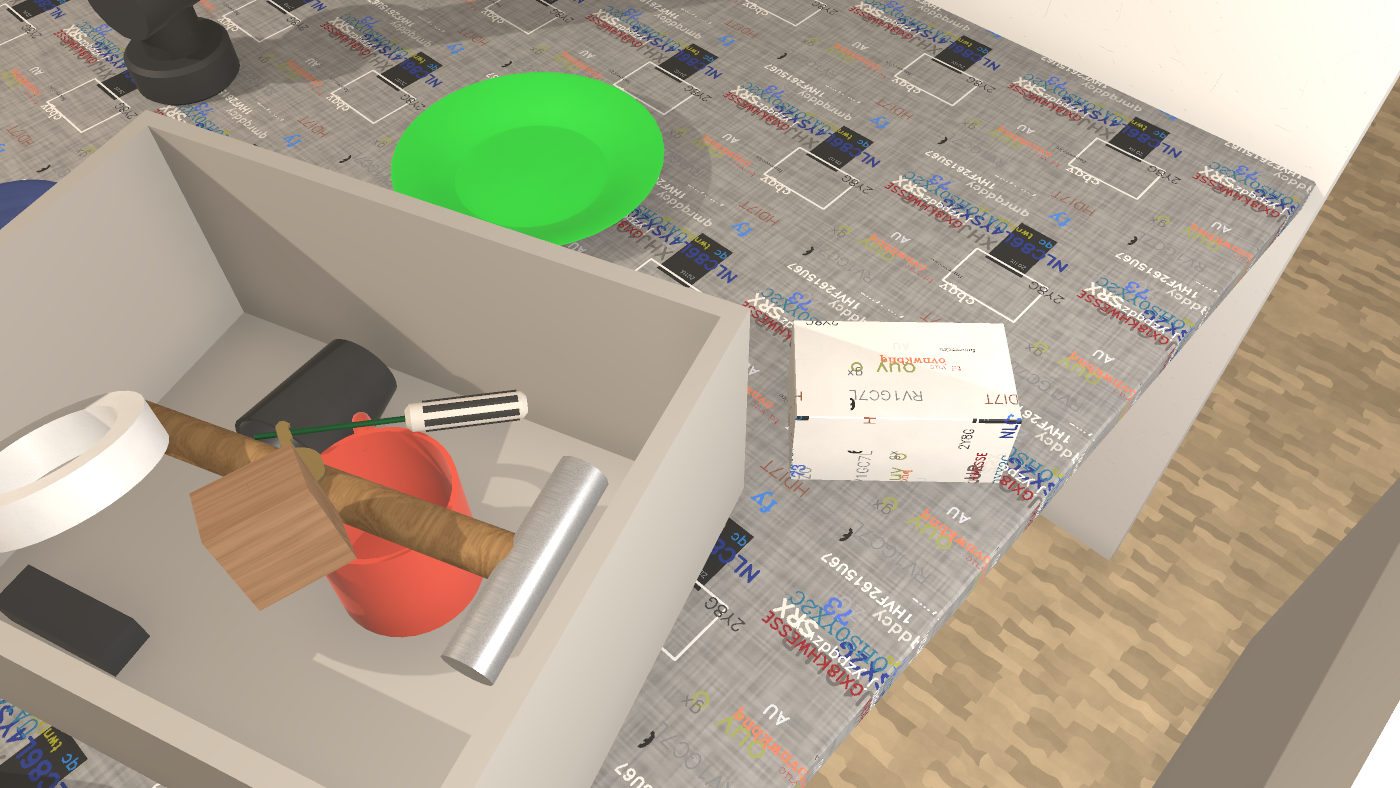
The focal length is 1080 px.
1. How much distance separates the camera from the screwdriver seen at (441, 414)?
59.7 cm
2. Could you estimate how far pixel (616, 130) is from the camera?
88.6 cm
3. How far does the camera sit from the box seen at (900, 401)?
64.1 cm
4. How much distance lies between the screwdriver seen at (441, 414) and the box seen at (900, 401), point to point?
26.7 cm
5. Could you tell me how far apart pixel (616, 130) and the block seen at (72, 620) really are?
52.7 cm
6. So how far away from us is the block seen at (72, 620) in this picture?
60.6 cm
7. How far is pixel (898, 311) from where the picture was taken?
77.6 cm
